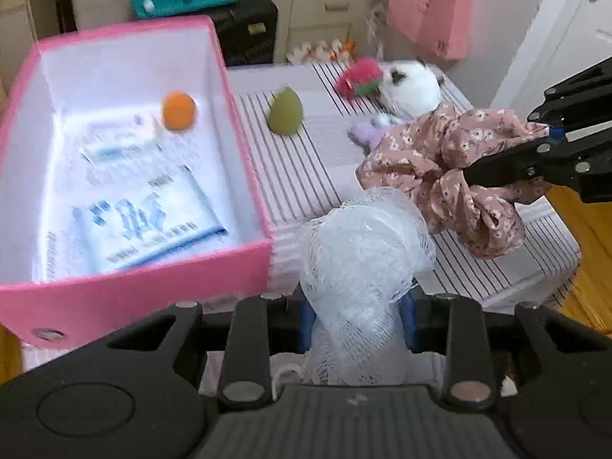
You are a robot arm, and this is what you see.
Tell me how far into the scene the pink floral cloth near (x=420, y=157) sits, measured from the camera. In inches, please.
8.5 in
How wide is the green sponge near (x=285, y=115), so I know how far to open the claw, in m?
0.037 m
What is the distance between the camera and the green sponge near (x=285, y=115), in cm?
40.2 cm
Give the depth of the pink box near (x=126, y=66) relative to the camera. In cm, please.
34.9 cm
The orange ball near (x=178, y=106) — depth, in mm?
369 mm
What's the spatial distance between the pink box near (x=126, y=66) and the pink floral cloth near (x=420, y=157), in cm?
33.1 cm
